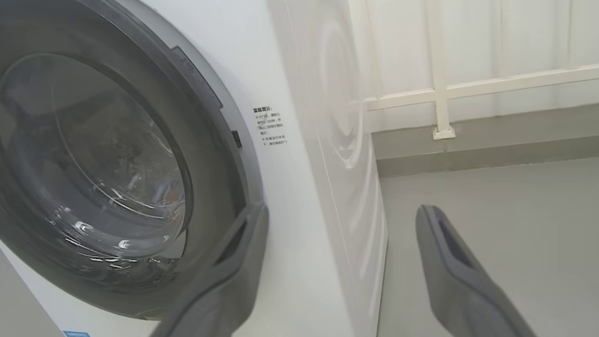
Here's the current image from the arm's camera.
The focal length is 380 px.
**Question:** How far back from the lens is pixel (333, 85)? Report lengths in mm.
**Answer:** ~583 mm

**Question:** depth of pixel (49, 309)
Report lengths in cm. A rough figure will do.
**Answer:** ~72 cm

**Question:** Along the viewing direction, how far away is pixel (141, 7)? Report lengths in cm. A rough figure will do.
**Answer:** ~41 cm

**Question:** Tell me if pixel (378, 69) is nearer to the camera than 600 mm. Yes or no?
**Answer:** no

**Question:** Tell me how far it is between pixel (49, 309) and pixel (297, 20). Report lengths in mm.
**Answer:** ~696 mm

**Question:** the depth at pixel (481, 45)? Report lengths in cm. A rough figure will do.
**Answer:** ~121 cm

